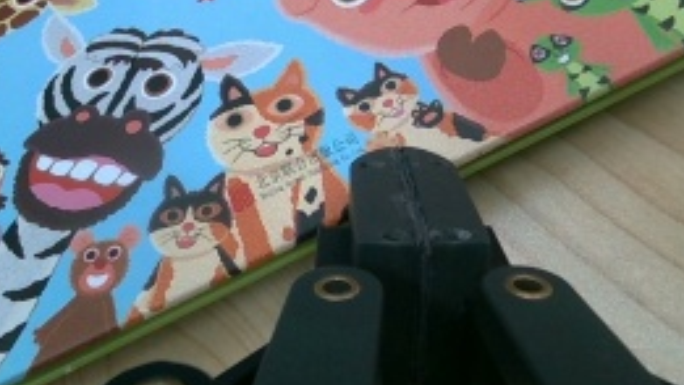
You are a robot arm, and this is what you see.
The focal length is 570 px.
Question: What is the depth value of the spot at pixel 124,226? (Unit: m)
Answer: 0.099 m

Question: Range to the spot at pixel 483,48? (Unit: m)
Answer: 0.104 m

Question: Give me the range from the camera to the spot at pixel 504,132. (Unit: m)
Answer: 0.096 m

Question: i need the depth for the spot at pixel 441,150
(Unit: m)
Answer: 0.097 m

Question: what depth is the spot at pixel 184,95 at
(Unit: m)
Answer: 0.111 m

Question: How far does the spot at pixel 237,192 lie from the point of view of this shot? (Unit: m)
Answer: 0.099 m

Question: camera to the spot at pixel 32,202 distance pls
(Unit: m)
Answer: 0.104 m

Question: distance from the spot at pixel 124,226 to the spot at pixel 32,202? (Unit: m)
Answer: 0.020 m

